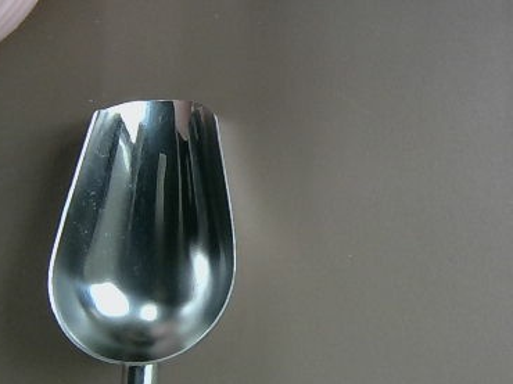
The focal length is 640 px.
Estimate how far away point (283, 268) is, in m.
0.369
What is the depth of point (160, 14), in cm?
37.8
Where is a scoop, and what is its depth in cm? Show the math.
Position in the image: (143, 251)
Edge pixels: (49, 283), (213, 326)
Size in the image = sqrt((213 - 49)**2 + (326 - 283)**2) = 170 px
Real size ~ 8.8 cm
Distance from the camera = focal length * real size / size in the image = 640 * 8.8 / 170 = 33.1 cm
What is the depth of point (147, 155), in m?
0.359
